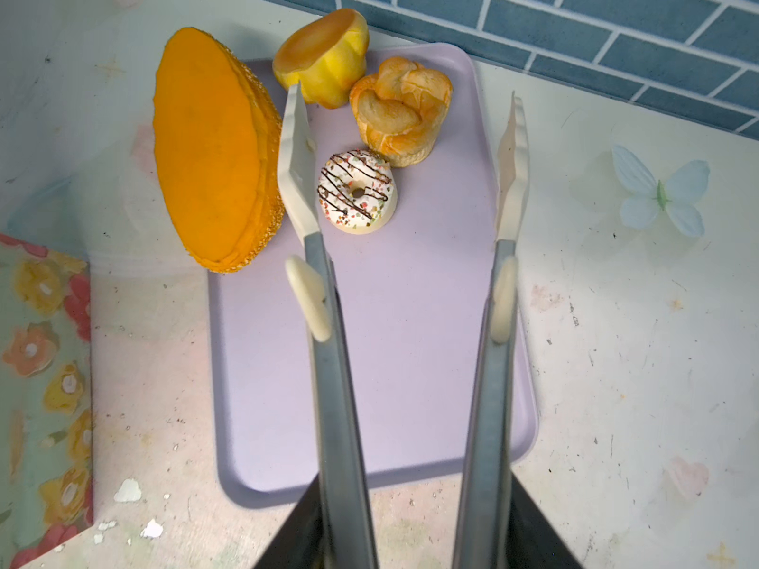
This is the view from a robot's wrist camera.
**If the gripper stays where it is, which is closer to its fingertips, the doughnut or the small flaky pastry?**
The doughnut

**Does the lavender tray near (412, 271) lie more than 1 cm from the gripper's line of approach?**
Yes

